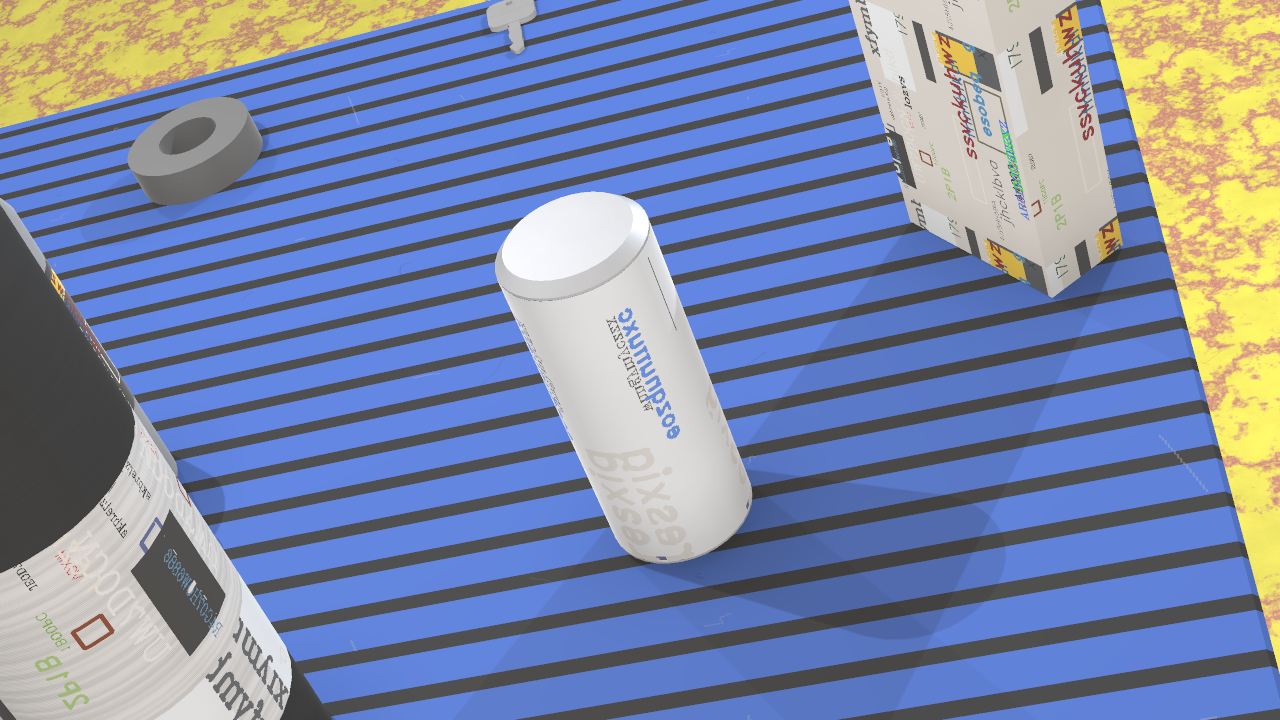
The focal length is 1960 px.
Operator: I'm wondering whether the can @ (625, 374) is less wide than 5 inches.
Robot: yes
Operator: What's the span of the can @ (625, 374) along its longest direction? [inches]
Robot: 5.5 inches
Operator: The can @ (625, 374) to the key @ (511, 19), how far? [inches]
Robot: 17.4 inches
